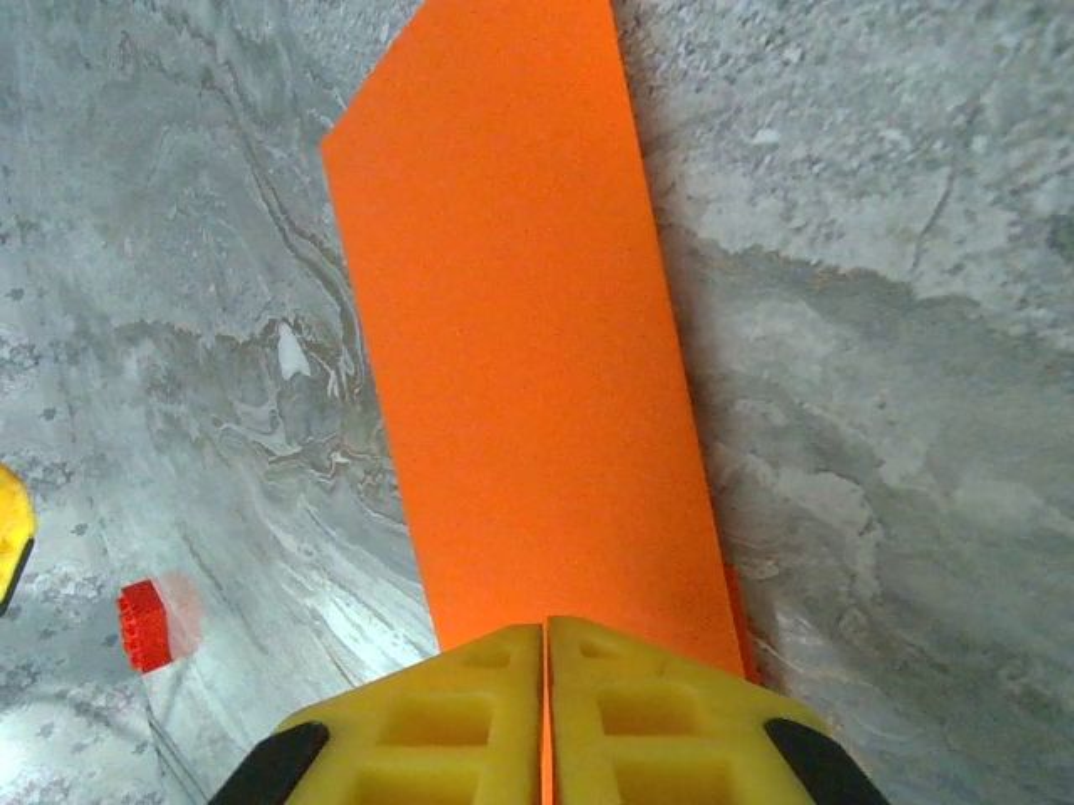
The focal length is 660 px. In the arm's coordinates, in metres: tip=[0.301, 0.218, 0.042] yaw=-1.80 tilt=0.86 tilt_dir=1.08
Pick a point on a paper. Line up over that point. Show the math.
Paper: at (512, 336)
Where the gripper would land: (647, 594)
Offset right in the image ≈ -0.031 m
Offset up in the image ≈ 0.040 m
Image right, in the arm's axes = (cos(yaw), sin(yaw)) = (cos(-1.80), sin(-1.80)) = (-0.227, -0.974)
Image up, in the arm's axes = (-sin(yaw), cos(yaw)) = (0.974, -0.227)
Move = offset right × image right + offset up × image up = -0.031 × (-0.227, -0.974) + 0.040 × (0.974, -0.227) = (0.046, 0.021) m
Target = tip + move = (0.301, 0.218) + (0.046, 0.021) = (0.347, 0.239) m
Distance to move = √(0.046² + 0.021²) = 0.051 m
Lined up before the move (within 0.02 m)? 0.051 ≥ 0.02, so no
